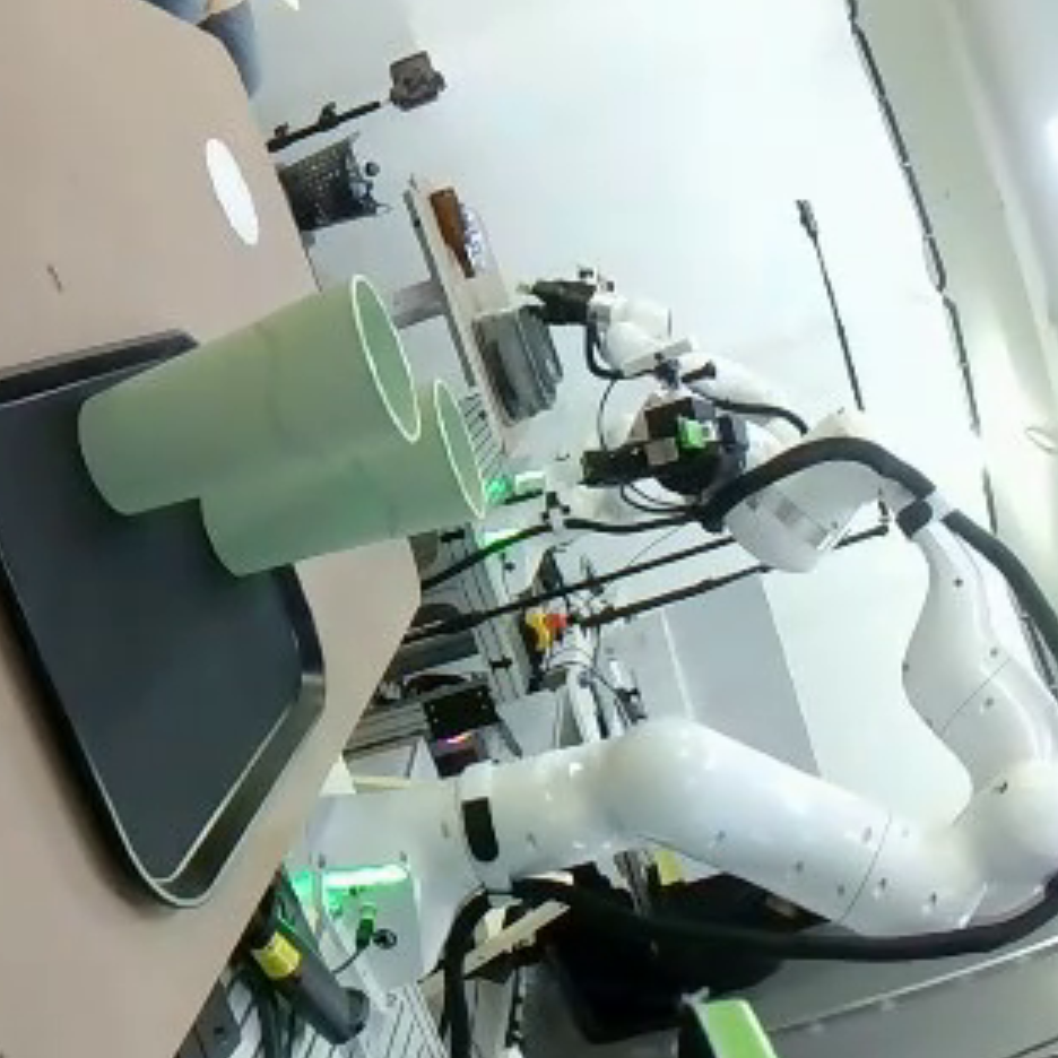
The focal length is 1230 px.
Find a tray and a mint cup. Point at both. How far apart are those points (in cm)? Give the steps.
Tray: at (174, 666), depth: about 64.1 cm
Mint cup: at (310, 384), depth: about 54.7 cm
Gap across the image: about 15.1 cm
Depth gap = 64.1 - 54.7 = 9.4 cm
Distance = sqrt(gap across the image^2 + depth gap^2) = sqrt(15.1^2 + 9.4^2) = 17.8 cm
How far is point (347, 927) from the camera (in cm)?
100.9
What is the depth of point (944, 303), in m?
3.522
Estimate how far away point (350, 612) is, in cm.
100.3
